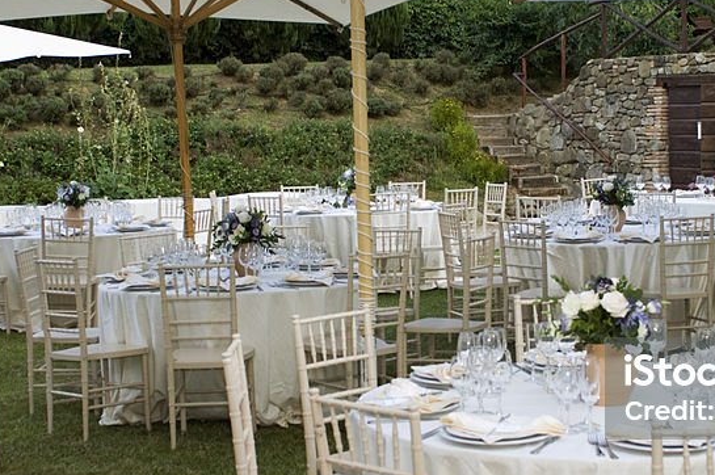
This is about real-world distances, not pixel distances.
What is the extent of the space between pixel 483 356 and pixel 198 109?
17.3m

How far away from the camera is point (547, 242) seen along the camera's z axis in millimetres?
9855

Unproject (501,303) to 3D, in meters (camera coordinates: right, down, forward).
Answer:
(1.25, 0.57, 10.75)

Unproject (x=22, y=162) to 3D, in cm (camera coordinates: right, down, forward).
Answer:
(-505, -114, 1949)

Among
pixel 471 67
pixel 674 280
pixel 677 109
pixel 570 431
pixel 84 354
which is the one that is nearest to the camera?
pixel 570 431

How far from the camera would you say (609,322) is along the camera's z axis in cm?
445

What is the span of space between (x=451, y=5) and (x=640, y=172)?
8364 millimetres

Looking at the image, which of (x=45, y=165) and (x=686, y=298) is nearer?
(x=686, y=298)

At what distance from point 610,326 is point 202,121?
16.9 meters

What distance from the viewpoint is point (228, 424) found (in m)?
8.35

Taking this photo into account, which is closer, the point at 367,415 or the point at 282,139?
the point at 367,415

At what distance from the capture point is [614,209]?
33.7 ft

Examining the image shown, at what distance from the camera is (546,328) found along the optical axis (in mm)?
4761

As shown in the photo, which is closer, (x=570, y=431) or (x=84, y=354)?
(x=570, y=431)

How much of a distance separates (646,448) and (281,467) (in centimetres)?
350

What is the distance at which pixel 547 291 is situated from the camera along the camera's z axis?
32.5 ft

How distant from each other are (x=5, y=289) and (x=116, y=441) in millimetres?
4493

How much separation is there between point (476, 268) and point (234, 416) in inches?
228

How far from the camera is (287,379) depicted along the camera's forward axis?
26.7 feet

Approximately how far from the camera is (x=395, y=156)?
21.0 metres

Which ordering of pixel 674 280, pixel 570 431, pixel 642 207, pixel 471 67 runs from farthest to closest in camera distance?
pixel 471 67 → pixel 642 207 → pixel 674 280 → pixel 570 431

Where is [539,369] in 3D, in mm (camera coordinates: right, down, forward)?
(746, 541, 5069)

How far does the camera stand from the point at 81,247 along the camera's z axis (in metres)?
11.5
